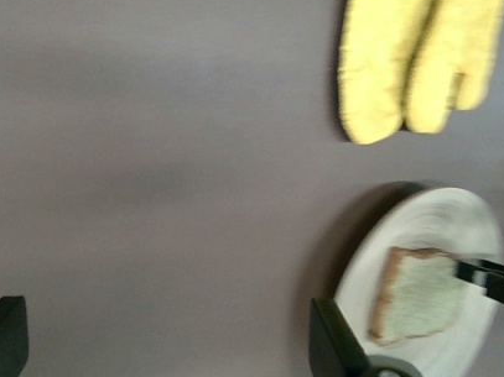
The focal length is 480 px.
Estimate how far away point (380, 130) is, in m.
0.50
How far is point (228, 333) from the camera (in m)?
0.48
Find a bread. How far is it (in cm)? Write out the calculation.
Pixel: (421, 294)
Opposite edges: (409, 338), (431, 249)
Span in the image = √((431 - 409)² + (338 - 249)²) = 92 px
Physical span ≈ 11.5 cm
Depth = focal length × physical span / span in the image = 480 × 11.5 / 92 = 60.0 cm
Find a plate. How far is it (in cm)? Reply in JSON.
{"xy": [448, 219], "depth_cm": 59.9}
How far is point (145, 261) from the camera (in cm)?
41.8
